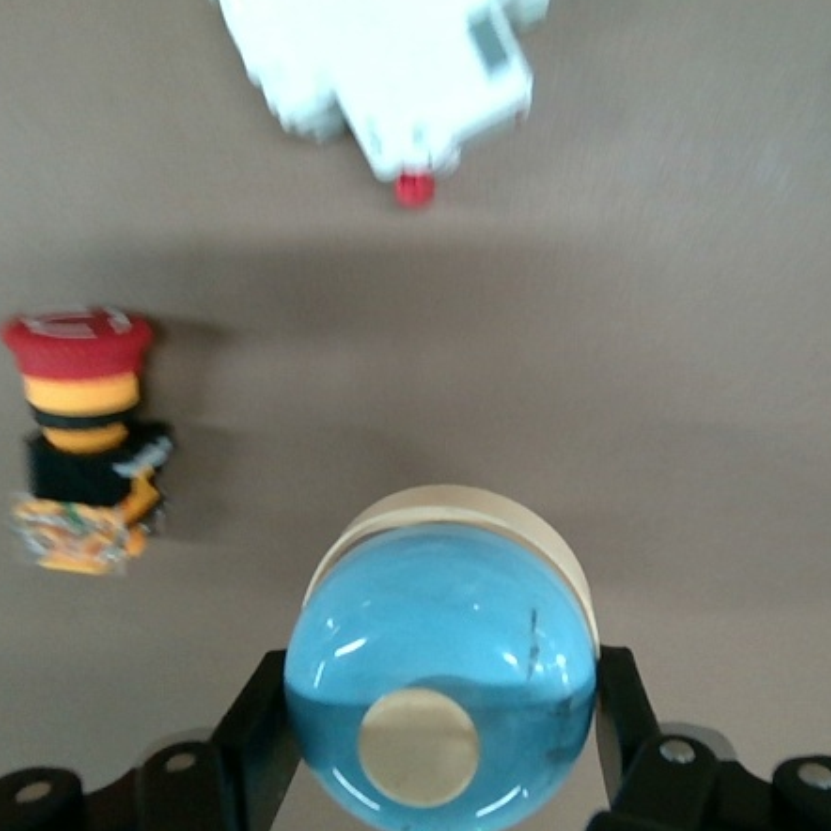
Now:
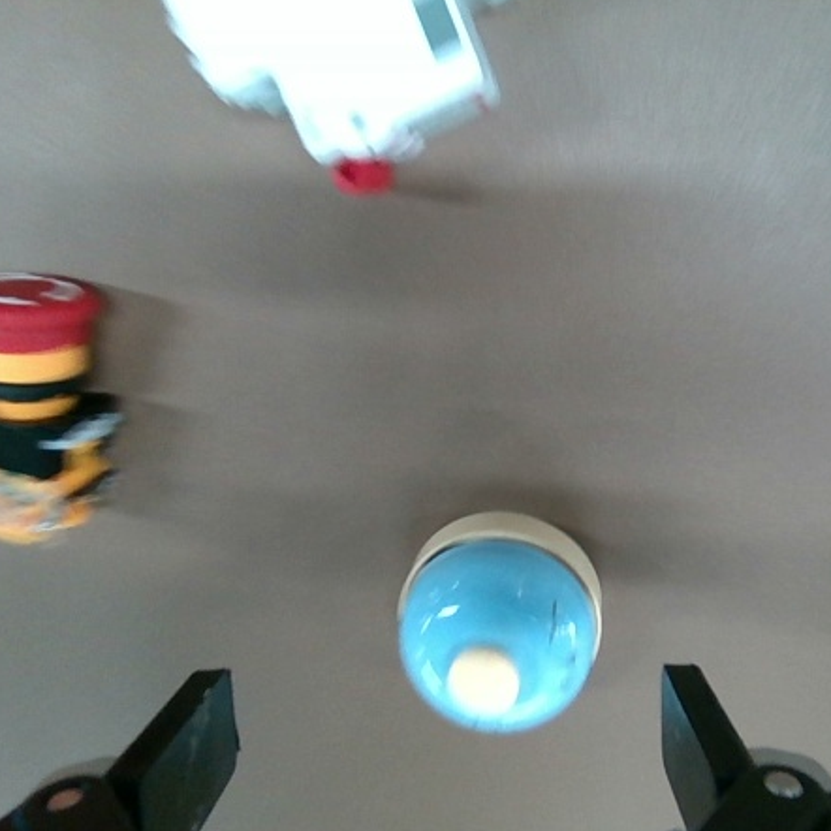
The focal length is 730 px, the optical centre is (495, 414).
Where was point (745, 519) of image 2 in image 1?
[777, 483]
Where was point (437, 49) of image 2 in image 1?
[492, 68]
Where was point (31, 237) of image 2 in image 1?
[75, 275]
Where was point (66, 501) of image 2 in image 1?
[126, 529]
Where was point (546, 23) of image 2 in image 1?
[568, 43]
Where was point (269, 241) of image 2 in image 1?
[316, 260]
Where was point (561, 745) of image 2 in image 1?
hidden
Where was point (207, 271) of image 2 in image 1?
[255, 294]
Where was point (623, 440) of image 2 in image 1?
[661, 420]
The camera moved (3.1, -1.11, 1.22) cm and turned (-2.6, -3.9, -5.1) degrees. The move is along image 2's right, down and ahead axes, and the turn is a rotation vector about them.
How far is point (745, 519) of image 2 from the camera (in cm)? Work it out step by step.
Same point in image 1: (777, 483)
Lens distortion: small
Without the rotation = (777, 483) rotated by (2.6, 3.9, 5.1) degrees = (828, 479)
Parallax in x = 828 - 745 = 83 px
Pixels from centre = 828 - 495 = 333 px
Depth = (focal length * move right - pixels from centre * move ahead) / parallax = (730 * 3.1 - 333 * 1.22) / 83 = (2263 - 406.26) / 83 = 1856.74 / 83 = 22.4 cm
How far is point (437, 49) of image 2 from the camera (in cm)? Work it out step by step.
Same point in image 1: (492, 68)
Lens distortion: small
Without the rotation = (492, 68) rotated by (2.6, 3.9, 5.1) degrees = (575, 29)
Parallax in x = 575 - 437 = 138 px
Pixels from centre = 575 - 495 = 80 px
Depth = (focal length * move right - pixels from centre * move ahead) / parallax = (730 * 3.1 - 80 * 1.22) / 138 = (2263 - 97.6) / 138 = 2165.4 / 138 = 15.7 cm
